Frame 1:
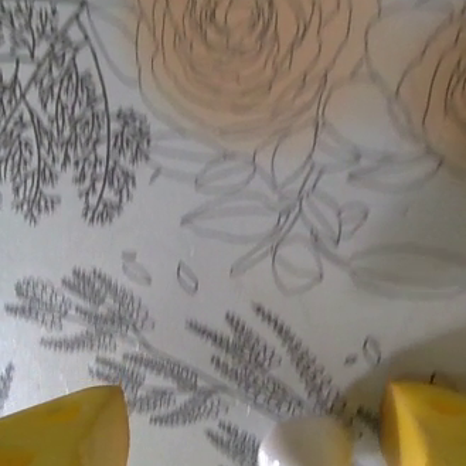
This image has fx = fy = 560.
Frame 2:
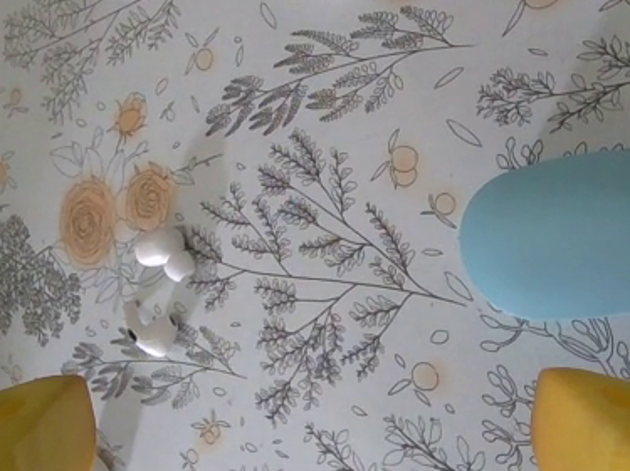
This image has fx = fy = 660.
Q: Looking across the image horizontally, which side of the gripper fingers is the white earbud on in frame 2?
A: Left.
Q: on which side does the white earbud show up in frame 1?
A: Right.
